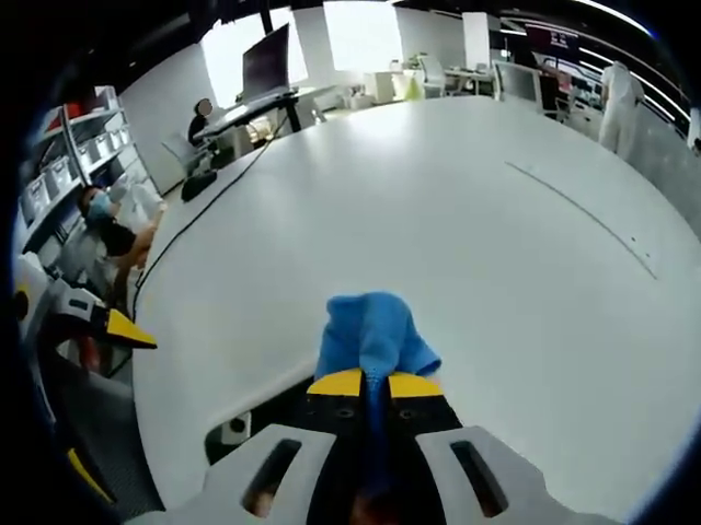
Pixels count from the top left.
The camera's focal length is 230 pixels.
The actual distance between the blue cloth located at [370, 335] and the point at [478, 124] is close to 54 cm.
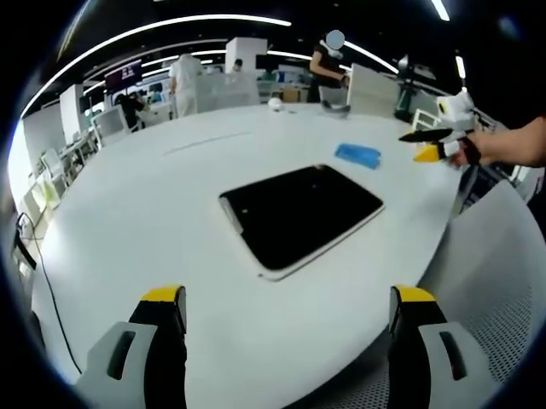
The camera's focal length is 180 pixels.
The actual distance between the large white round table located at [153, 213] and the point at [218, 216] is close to 12 cm.
